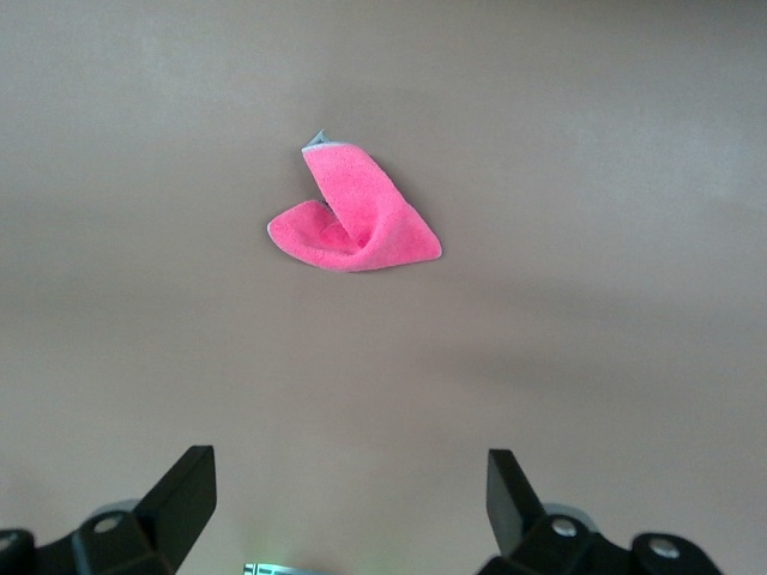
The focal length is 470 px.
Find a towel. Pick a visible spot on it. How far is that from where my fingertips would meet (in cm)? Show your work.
Where the fingertips would meet: at (356, 458), depth ≈ 16.4 cm
Towel: at (363, 228), depth ≈ 49.8 cm
Forward = object depth - fingertip depth = 49.8 - 16.4 = 33.4 cm
Right of the fingertips ≈ -1.4 cm
Down from the fingertips ≈ -12.5 cm
Straight-line distance = √(forward² + right² + down²) = √(33.4² + (-1.4)² + (-12.5)²) = 35.7 cm
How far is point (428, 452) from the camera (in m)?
0.62
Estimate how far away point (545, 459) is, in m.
0.62
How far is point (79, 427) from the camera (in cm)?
60.9
